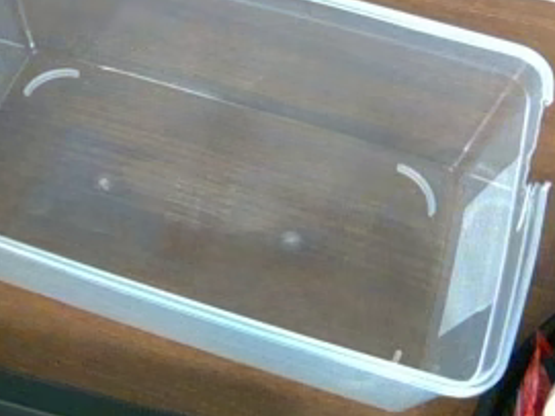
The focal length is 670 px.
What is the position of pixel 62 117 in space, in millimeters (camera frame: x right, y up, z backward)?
(-139, 58, -423)

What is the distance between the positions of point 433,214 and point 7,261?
25.1cm

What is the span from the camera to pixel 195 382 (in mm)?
350

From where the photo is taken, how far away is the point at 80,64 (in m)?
0.445

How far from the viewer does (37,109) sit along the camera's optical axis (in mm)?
424

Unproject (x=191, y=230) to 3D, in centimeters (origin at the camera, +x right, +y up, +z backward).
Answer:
(-5.2, -1.4, -39.4)

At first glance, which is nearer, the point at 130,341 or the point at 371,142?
the point at 130,341

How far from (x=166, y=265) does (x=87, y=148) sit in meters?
0.096

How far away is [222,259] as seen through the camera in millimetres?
387

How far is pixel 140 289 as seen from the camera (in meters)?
0.274

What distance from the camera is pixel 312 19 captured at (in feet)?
1.218

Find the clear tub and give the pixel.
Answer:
(197, 167)

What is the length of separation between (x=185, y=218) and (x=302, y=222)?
7.0cm

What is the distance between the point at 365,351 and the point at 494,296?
0.092 m

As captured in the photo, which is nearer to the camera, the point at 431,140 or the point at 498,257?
the point at 498,257

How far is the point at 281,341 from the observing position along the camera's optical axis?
0.885 feet

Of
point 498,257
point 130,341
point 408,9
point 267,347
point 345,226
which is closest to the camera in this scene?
point 267,347

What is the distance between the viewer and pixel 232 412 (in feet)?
1.131
